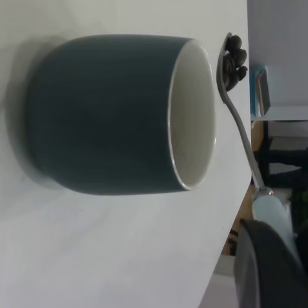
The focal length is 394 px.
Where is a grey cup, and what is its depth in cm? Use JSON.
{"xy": [106, 113], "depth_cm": 19.4}
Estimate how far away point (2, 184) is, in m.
0.214
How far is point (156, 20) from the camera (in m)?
0.377
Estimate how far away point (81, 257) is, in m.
0.286
